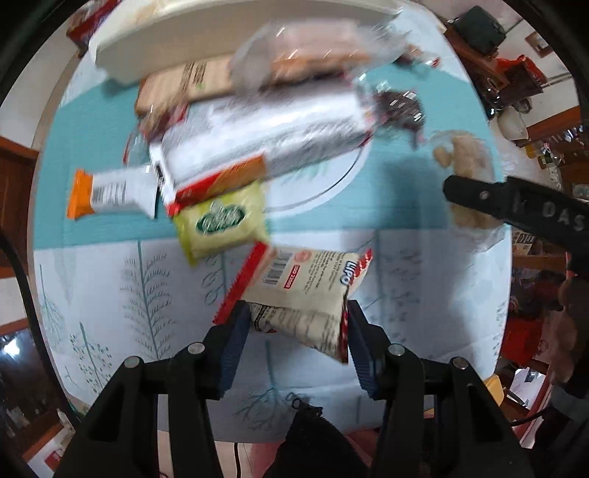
Q1. At which pixel can you see a green packet, and how far away, in centimetres?
A1. (221, 220), 15.2 centimeters

Q2. Find the orange-ended bar. Give the pixel, then the depth in centimetres.
A2. (110, 191), 14.6 centimeters

